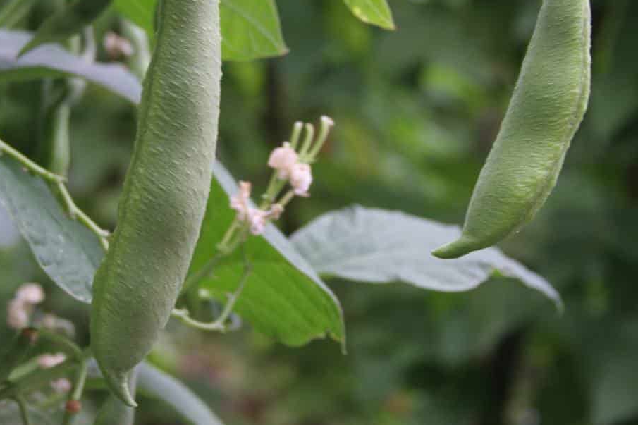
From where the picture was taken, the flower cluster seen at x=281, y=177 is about 0.45 m away.
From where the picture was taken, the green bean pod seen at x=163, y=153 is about 0.36 m away.
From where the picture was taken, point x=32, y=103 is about 0.52 m away.
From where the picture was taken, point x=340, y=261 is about 0.53 m away.
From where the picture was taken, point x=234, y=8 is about 0.49 m away.
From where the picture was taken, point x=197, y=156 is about 0.36 m away.
